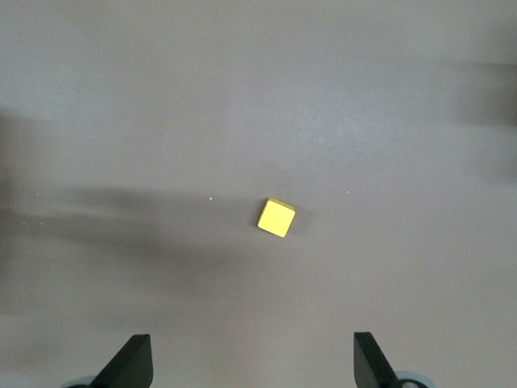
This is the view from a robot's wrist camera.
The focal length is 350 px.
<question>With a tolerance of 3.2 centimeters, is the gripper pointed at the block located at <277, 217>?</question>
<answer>yes</answer>
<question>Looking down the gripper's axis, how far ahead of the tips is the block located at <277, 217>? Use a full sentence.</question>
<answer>The approach-axis offset between the TCP and the block located at <277, 217> is 40.9 centimeters.</answer>
